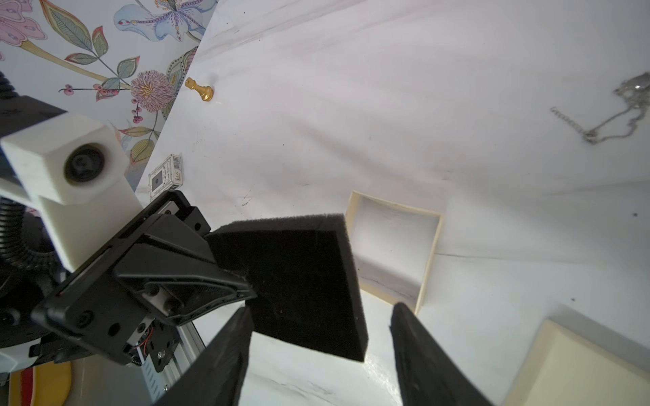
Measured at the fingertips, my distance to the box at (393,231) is 6 inches.
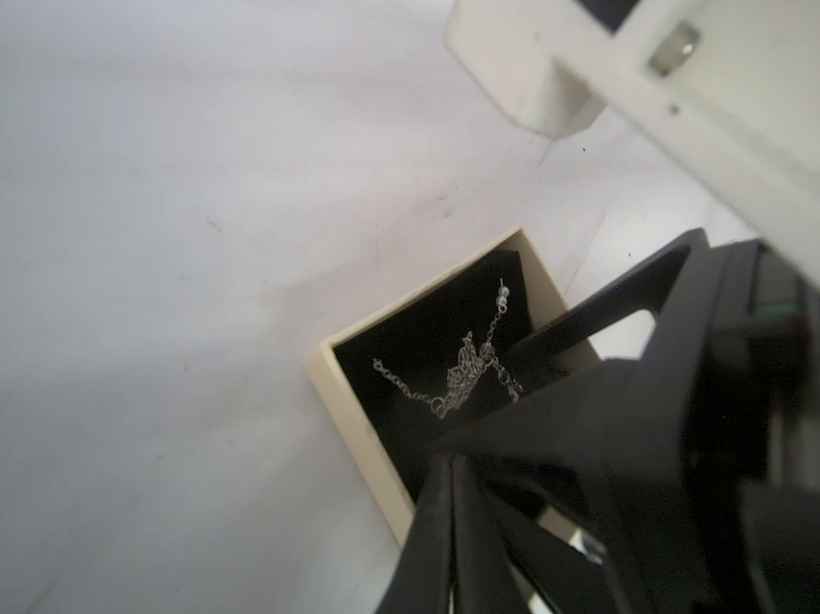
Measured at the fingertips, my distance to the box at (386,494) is 1 inch.
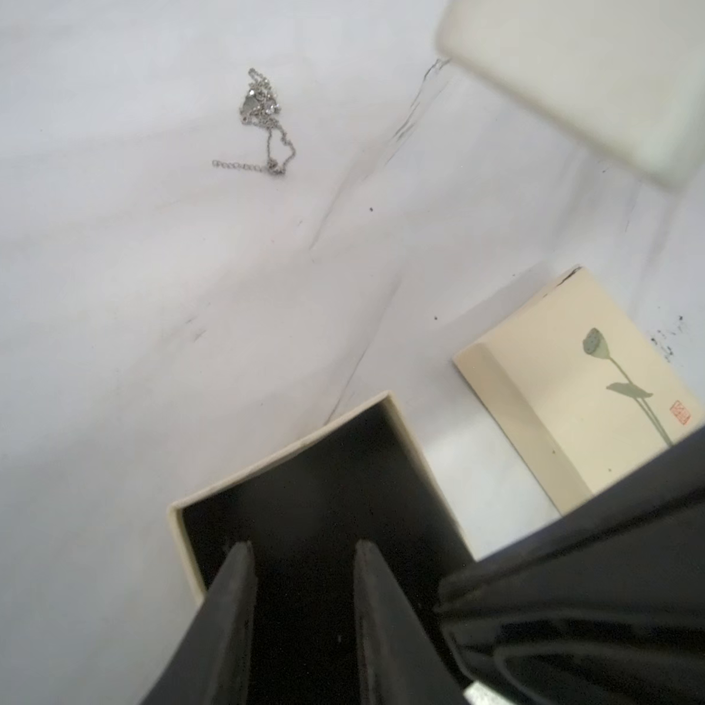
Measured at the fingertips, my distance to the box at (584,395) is 6 inches.
